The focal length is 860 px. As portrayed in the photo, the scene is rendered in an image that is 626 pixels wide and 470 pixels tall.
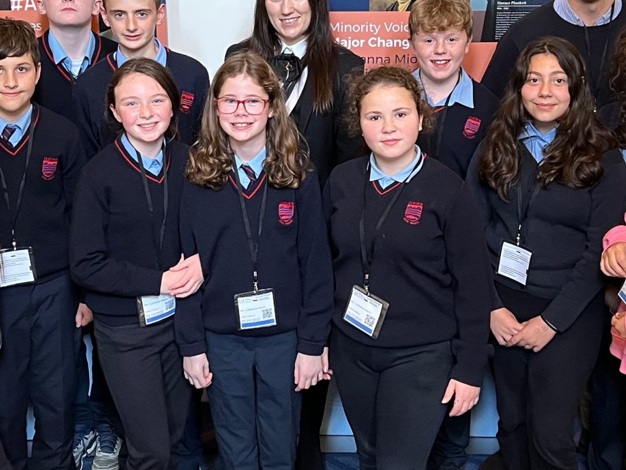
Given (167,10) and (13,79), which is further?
(167,10)

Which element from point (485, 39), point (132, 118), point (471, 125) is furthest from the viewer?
point (485, 39)

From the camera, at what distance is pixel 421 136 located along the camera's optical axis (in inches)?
112

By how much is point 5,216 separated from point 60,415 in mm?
735

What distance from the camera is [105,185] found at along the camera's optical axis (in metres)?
2.55

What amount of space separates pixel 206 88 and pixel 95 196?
0.82m

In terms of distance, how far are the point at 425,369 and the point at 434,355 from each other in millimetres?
48

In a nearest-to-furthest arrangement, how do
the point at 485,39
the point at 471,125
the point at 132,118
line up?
the point at 132,118, the point at 471,125, the point at 485,39

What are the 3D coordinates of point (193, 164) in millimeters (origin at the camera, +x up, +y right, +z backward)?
(213, -358, -2526)

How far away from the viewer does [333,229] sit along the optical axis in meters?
2.60

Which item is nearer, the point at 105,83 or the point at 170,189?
the point at 170,189

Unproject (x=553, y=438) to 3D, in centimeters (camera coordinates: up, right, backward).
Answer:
(-64, 76, -281)

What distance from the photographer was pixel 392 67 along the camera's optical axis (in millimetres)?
2488

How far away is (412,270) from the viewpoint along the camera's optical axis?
247 cm

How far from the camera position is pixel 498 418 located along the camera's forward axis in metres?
3.29

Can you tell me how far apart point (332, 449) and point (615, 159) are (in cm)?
183

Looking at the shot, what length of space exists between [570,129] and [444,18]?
0.58 meters

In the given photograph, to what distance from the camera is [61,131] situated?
282cm

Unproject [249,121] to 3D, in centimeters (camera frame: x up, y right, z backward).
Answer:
(33, -19, -247)

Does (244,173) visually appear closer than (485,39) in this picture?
Yes

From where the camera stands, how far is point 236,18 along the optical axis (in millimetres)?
4034

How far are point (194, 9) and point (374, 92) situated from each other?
1.89 meters

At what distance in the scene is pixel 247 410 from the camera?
2.76 metres
